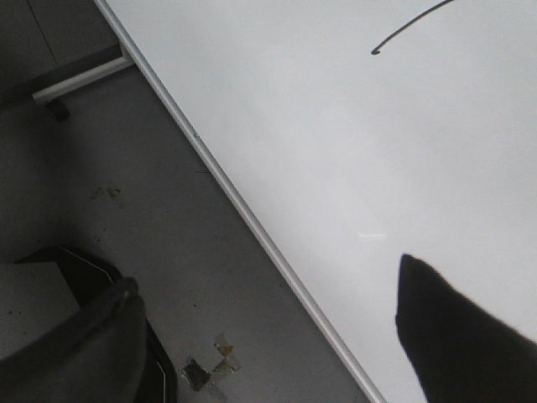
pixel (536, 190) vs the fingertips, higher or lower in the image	higher
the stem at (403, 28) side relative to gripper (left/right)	right
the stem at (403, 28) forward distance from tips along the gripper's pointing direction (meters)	0.264
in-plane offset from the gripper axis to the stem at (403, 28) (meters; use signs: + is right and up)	[0.111, 0.077]
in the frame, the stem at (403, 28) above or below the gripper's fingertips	above
